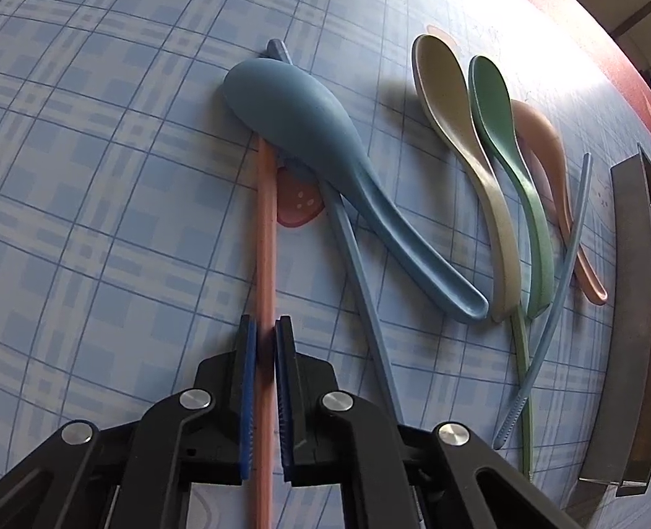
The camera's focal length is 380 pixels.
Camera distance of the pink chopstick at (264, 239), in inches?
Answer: 5.3 in
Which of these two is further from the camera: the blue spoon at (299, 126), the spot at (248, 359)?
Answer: The blue spoon at (299, 126)
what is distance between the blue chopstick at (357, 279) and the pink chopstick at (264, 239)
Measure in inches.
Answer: 1.5 in
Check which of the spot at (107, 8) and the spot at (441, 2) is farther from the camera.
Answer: The spot at (441, 2)
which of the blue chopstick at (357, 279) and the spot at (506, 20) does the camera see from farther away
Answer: The spot at (506, 20)
